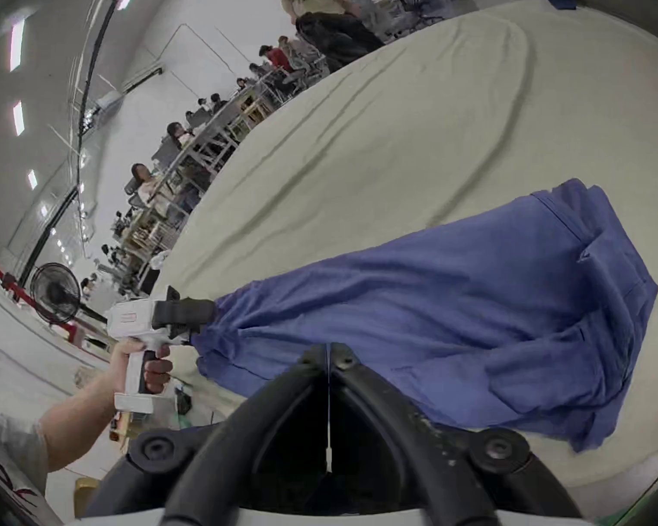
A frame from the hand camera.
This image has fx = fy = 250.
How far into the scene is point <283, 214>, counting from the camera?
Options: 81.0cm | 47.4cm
47.4cm
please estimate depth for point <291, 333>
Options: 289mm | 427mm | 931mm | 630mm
289mm
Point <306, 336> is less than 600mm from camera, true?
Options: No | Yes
Yes
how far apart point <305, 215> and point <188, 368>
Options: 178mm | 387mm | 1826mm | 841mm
387mm
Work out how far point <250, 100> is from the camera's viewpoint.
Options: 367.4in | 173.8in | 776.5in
173.8in
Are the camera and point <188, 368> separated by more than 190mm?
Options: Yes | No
Yes
